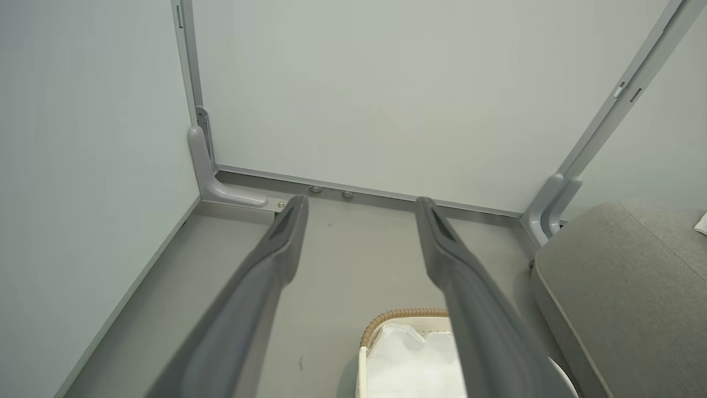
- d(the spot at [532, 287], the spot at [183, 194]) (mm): 809
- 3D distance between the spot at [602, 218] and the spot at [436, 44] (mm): 474
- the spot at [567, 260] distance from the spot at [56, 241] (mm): 812
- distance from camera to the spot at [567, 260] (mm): 530
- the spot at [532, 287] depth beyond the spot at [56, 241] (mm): 333
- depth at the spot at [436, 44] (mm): 562
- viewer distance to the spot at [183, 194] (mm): 555
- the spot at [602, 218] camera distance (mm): 496
